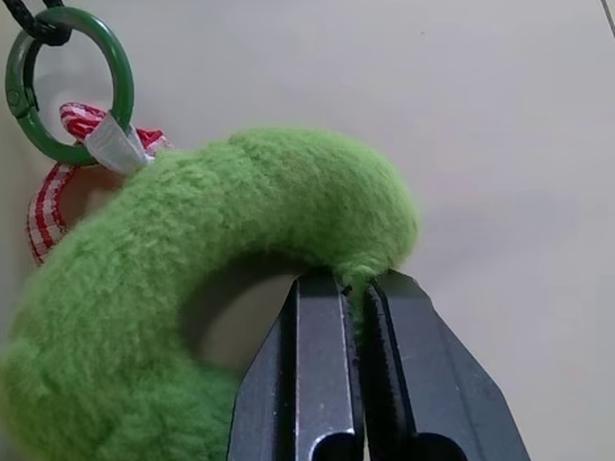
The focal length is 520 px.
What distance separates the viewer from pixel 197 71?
114 millimetres

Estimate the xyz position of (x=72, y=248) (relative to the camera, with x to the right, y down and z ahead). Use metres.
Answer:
(-0.036, 0.003, 0.079)

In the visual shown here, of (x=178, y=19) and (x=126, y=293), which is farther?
(x=178, y=19)

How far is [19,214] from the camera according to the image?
0.295ft

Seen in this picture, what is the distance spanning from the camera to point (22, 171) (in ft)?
0.306

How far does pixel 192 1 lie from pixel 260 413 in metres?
0.097

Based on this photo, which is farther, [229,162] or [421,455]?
[229,162]

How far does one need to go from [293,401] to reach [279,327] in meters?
0.014

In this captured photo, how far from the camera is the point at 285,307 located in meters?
0.080

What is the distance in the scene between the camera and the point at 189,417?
7.7 centimetres

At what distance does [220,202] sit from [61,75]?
0.155 ft

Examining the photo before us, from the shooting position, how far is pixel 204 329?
0.095 m

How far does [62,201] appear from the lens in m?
0.090

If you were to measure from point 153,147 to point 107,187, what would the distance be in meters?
0.011

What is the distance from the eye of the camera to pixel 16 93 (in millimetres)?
94

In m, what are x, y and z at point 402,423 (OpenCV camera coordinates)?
(0.011, 0.023, 0.061)

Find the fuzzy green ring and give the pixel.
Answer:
(197, 386)
